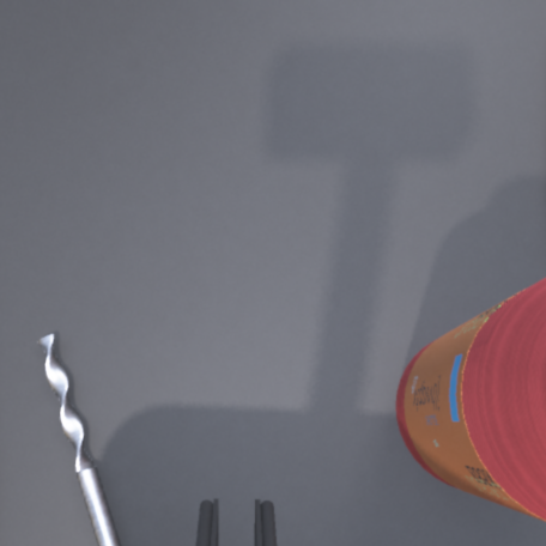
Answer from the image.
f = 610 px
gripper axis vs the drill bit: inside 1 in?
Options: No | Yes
No
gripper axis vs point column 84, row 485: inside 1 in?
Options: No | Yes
No
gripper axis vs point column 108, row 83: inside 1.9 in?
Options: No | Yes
No
